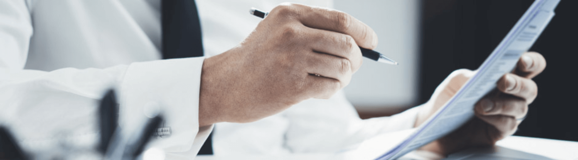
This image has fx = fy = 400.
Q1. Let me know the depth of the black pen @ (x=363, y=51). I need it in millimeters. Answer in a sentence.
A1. The image puts the black pen @ (x=363, y=51) at a depth of 316 millimetres.

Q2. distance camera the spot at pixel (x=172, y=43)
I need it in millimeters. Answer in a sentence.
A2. Along the camera's viewing axis, the spot at pixel (x=172, y=43) is 421 millimetres out.

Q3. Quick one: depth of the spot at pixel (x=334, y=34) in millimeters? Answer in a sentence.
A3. The distance between the lens and the spot at pixel (x=334, y=34) is 284 millimetres.

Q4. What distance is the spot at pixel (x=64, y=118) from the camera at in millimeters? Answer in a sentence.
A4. The distance between the lens and the spot at pixel (x=64, y=118) is 276 millimetres.

